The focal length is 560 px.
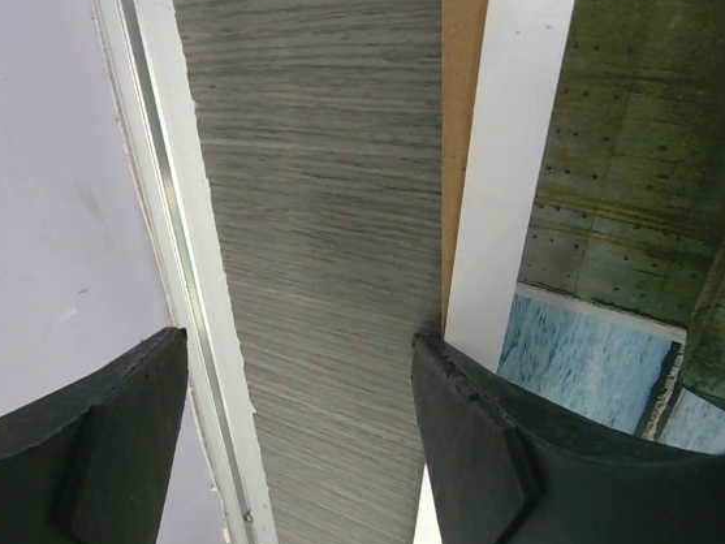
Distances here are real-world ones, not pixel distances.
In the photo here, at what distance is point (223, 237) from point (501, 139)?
93 millimetres

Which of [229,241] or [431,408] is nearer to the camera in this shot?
[431,408]

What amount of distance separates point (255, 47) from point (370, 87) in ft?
0.103

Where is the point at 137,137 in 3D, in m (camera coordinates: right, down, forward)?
(-0.094, -0.056, 0.227)

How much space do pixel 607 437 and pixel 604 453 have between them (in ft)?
0.034

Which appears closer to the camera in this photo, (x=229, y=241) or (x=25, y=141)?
(x=229, y=241)

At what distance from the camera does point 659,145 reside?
0.103m

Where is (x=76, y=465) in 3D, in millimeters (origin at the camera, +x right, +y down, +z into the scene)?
(-41, 28, 76)

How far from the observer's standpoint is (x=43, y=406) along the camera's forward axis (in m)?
0.089

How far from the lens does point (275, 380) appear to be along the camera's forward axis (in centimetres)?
19.1

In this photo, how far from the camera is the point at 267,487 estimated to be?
22.8cm

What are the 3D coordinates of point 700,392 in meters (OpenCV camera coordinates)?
(0.068, 0.024, 0.120)

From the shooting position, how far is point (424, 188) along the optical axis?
5.13 inches

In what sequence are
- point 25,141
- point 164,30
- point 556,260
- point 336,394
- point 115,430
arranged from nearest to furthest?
point 115,430 < point 556,260 < point 164,30 < point 336,394 < point 25,141

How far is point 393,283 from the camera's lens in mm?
148

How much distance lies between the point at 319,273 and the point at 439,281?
0.036m

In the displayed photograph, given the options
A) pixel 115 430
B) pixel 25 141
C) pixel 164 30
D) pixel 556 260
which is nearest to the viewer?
pixel 115 430

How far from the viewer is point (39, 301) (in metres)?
0.220

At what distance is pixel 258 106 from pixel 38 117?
0.116m

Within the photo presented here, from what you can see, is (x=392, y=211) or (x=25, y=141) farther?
(x=25, y=141)

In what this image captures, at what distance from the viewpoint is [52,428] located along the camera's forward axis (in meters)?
0.078

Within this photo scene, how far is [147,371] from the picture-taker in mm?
110

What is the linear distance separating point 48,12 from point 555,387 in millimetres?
211
